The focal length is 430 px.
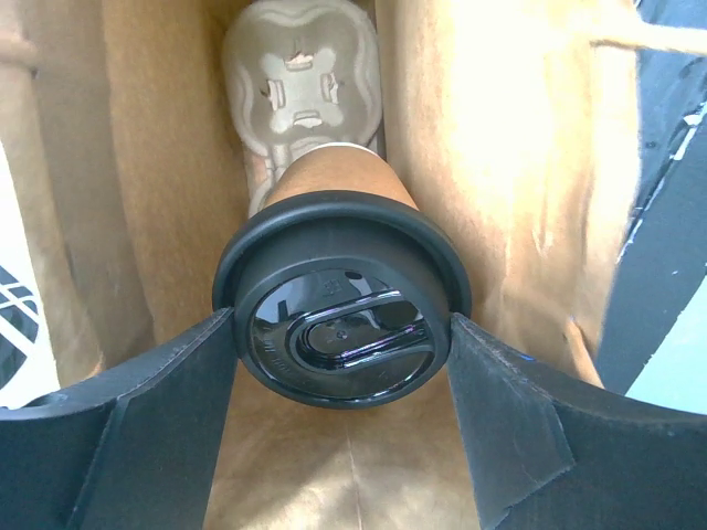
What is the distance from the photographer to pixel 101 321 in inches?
4.54

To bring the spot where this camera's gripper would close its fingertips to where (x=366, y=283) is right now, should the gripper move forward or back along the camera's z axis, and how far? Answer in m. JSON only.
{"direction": "back", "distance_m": 0.024}

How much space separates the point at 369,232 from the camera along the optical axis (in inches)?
4.90

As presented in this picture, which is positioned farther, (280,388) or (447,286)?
(447,286)

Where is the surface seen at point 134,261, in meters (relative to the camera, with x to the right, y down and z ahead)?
(-0.066, -0.002, 0.135)

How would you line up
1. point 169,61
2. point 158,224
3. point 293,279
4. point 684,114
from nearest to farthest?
point 293,279 < point 158,224 < point 169,61 < point 684,114

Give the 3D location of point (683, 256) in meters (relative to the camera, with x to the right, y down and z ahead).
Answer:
(0.241, -0.009, 0.304)

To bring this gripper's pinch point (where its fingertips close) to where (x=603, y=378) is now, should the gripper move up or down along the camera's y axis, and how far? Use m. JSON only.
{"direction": "down", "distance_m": 0.071}

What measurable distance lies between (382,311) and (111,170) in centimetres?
8.9

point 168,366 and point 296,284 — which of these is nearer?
point 168,366

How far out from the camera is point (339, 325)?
0.132 meters

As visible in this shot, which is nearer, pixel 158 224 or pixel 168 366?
pixel 168 366

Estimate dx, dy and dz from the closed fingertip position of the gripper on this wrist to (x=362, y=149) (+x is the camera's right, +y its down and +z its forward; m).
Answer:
(0.010, -0.075, 0.057)

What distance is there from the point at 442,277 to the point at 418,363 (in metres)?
0.028

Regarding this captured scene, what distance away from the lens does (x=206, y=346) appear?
0.111m

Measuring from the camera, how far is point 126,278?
12.9 cm

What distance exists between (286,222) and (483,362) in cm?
6.5

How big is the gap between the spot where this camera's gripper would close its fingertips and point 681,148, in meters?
0.281

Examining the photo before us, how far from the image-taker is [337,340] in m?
0.134

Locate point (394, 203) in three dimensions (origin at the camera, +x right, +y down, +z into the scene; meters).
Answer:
(0.015, -0.019, 0.128)

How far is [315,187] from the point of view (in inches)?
5.69

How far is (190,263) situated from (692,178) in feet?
1.057

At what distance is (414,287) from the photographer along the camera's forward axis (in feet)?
0.395

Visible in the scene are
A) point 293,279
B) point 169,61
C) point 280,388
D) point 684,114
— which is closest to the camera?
point 280,388

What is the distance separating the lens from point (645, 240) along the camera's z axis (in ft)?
1.012

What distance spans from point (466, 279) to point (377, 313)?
0.102 ft

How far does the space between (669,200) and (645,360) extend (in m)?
0.126
